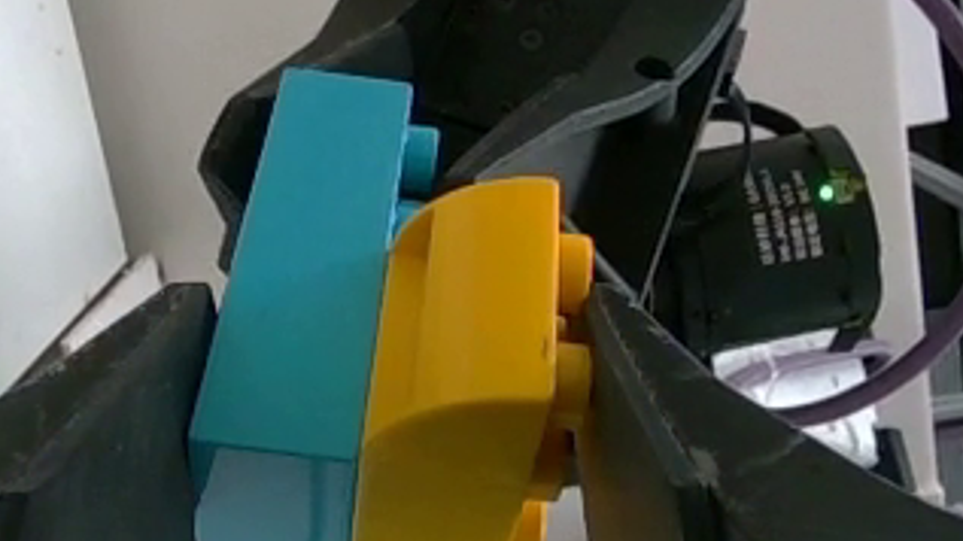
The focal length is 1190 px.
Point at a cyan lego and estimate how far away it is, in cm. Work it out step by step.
Position in the image: (284, 390)
Endpoints: (222, 308), (374, 341)
Size in the image = √((374 − 222)² + (341 − 308)²) = 156 px
Physical size ≈ 1.9 cm
Depth = focal length × physical size / size in the image = 1190 × 1.9 / 156 = 14.5 cm
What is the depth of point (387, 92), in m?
0.174
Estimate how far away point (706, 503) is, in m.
0.080
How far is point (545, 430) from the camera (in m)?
0.129
